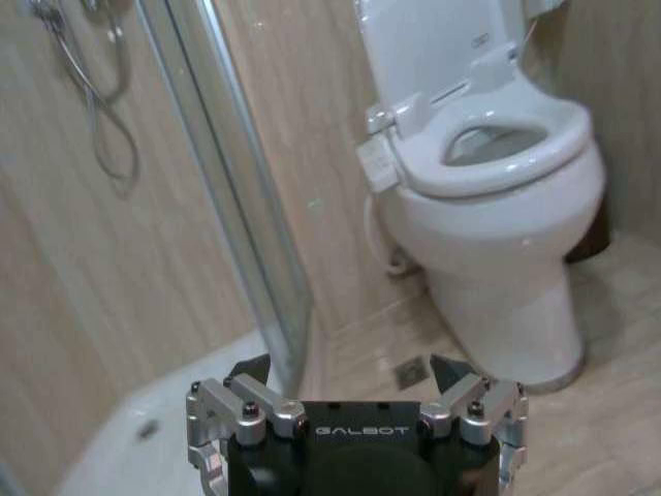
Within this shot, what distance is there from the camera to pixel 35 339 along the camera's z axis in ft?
3.752

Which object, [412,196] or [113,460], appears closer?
[412,196]

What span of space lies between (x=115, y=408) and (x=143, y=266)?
1.510 feet

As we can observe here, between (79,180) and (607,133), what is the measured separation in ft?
5.971

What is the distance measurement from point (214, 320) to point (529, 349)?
1099 mm

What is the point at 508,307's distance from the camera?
29.85 inches

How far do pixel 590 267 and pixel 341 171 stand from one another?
2.794 feet

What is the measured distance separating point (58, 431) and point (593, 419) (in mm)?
1551

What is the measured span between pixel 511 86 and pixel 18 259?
1.628m

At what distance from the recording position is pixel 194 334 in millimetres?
1364

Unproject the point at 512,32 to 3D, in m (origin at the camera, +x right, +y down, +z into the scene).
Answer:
(0.483, -0.447, 0.889)

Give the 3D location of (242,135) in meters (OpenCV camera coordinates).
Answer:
(-0.318, -0.316, 1.183)

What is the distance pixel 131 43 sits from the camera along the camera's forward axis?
1.150 m

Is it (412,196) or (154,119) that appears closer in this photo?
(412,196)

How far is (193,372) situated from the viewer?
1350 mm

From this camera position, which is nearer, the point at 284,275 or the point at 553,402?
the point at 553,402

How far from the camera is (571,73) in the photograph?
1137mm

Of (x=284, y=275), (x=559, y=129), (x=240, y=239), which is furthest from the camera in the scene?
(x=284, y=275)

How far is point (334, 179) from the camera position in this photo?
49.71 inches

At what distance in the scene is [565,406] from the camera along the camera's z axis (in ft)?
2.478

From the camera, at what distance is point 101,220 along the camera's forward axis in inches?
49.65

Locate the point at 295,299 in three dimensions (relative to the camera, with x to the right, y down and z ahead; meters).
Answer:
(-0.134, 0.121, 1.240)

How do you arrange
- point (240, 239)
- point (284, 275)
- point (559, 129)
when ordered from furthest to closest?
1. point (284, 275)
2. point (240, 239)
3. point (559, 129)
